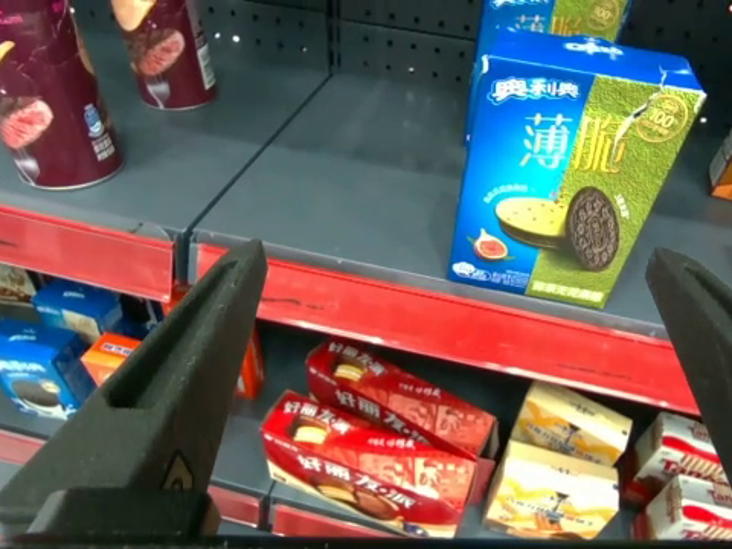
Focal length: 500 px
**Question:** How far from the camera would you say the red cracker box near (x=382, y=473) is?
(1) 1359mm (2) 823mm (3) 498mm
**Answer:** 3

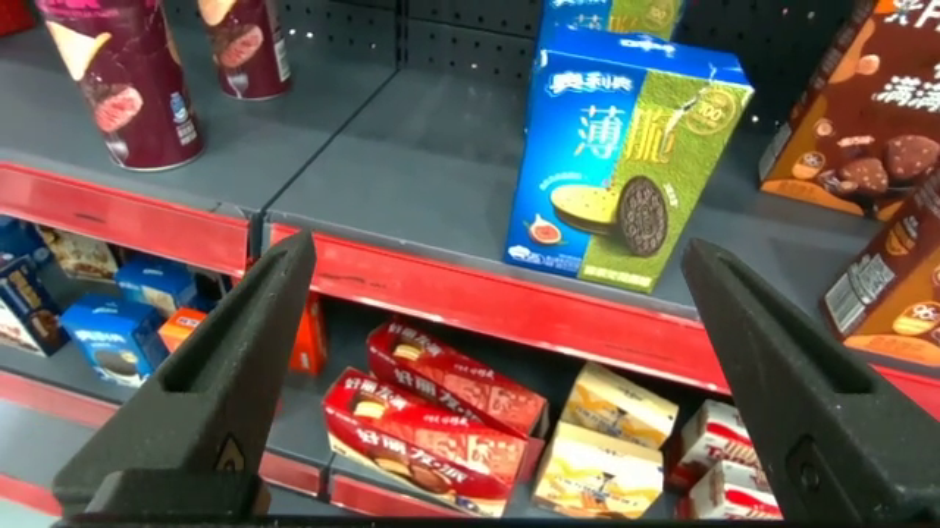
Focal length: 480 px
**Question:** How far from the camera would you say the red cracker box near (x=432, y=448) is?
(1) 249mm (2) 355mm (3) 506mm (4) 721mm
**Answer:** 3

